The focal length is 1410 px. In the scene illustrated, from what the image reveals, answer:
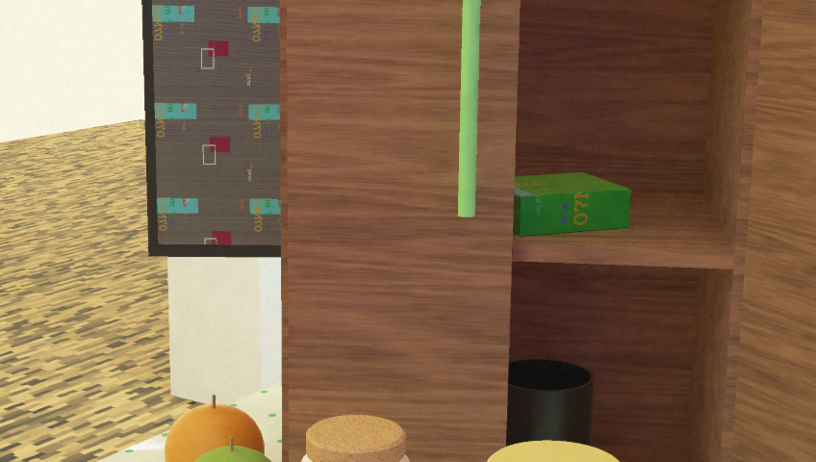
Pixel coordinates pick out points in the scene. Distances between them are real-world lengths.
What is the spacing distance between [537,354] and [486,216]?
0.858 feet

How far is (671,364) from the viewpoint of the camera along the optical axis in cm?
113.9

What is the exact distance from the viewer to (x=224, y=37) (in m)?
1.23

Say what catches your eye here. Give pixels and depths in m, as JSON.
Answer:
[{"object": "mug", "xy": [549, 405], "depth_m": 1.026}]

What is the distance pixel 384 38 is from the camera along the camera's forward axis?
0.90 metres

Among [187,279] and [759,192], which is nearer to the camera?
[759,192]

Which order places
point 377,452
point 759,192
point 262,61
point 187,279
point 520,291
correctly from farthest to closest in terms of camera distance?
point 187,279, point 262,61, point 520,291, point 759,192, point 377,452

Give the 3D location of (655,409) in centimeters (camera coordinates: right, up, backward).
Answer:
(20.2, -14.6, -114.8)

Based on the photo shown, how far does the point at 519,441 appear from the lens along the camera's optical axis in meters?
1.04

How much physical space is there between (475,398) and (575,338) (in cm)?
21.8

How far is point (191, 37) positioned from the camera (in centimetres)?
123.2

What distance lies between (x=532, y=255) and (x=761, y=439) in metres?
0.19

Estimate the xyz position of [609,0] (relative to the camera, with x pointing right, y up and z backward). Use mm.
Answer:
(155, 177, -1079)

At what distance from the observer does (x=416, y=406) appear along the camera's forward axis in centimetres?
95.0

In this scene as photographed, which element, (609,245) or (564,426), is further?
(564,426)

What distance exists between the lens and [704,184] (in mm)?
1096

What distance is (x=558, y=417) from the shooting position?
3.375 ft

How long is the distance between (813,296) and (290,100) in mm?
353
